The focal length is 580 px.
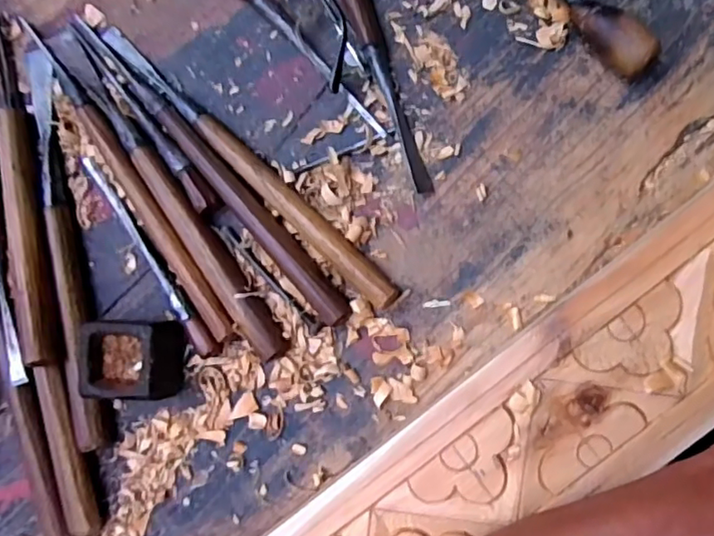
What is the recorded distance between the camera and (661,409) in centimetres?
28.2

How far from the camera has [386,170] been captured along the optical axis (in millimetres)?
351

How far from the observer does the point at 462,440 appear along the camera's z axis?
0.31 meters

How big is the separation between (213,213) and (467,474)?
216 mm

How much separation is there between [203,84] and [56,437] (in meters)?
0.23

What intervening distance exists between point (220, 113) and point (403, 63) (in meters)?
0.12

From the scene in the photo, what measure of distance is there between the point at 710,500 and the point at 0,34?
19.39 inches

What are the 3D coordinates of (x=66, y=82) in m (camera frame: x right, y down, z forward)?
(-0.177, -0.118, 0.406)

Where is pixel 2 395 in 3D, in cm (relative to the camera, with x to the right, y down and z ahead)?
(-21.3, 7.8, 41.7)

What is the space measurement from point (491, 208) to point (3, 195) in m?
0.30

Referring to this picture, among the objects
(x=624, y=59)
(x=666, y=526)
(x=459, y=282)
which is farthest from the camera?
(x=459, y=282)

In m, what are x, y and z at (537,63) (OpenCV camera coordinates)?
(0.108, -0.121, 0.325)

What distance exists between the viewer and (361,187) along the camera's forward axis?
1.160 ft

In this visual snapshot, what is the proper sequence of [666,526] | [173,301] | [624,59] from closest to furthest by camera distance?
[666,526], [624,59], [173,301]

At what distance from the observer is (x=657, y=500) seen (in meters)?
0.25

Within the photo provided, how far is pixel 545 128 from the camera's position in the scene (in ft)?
1.06

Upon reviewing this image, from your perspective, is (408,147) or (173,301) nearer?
(408,147)

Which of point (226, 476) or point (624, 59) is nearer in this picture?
point (624, 59)

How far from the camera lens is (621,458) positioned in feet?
0.94

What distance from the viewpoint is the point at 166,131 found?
1.257 feet

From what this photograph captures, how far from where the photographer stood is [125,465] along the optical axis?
0.40m

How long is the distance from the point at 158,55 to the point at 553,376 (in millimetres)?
312

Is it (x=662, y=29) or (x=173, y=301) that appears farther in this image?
(x=173, y=301)
